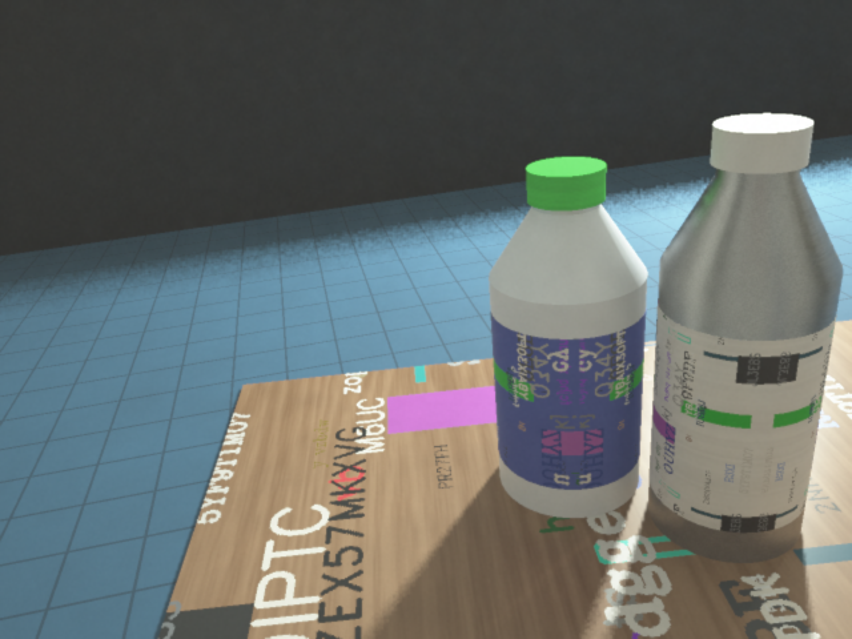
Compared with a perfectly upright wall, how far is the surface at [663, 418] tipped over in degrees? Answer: 0
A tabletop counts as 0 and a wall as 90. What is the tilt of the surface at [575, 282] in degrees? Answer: 57
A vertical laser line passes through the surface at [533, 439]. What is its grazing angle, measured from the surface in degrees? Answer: 0
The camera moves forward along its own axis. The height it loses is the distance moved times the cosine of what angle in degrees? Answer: 65
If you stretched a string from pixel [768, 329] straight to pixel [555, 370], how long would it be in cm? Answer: 8
